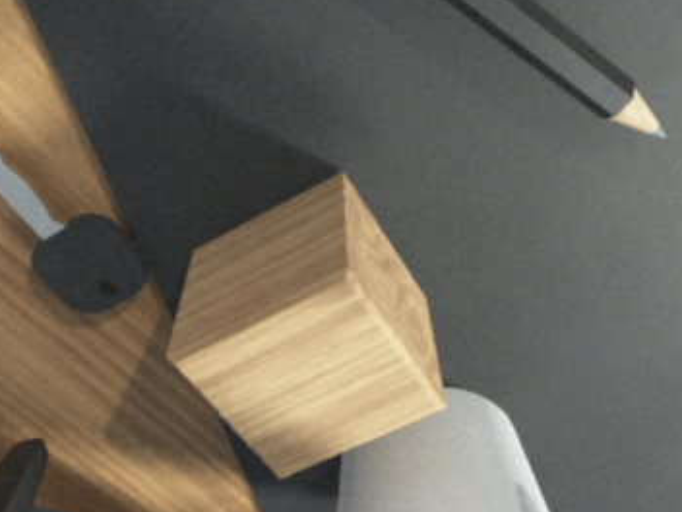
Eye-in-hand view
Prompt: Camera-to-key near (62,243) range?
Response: 16.3 cm

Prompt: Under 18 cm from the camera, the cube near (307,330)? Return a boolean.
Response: true

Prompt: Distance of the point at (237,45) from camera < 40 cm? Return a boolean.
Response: true

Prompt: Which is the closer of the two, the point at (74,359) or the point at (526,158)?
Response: the point at (526,158)

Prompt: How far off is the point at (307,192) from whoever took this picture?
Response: 15.9 cm

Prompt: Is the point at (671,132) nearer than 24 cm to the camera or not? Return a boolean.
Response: true

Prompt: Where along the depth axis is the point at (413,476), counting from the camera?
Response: 16.7 cm

